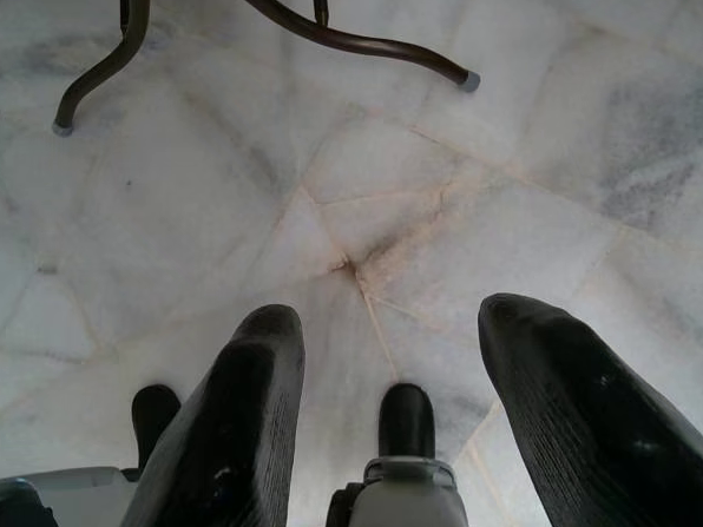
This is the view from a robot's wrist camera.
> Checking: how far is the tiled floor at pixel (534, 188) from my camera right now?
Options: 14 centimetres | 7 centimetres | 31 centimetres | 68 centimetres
68 centimetres
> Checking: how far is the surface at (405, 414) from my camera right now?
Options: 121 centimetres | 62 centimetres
62 centimetres
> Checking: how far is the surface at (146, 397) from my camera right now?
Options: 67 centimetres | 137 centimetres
67 centimetres
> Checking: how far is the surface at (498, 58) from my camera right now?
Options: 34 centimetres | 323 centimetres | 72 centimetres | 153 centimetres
72 centimetres
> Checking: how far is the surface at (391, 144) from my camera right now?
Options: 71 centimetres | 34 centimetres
71 centimetres
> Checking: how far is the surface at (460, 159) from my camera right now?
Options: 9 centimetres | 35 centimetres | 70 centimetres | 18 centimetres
70 centimetres
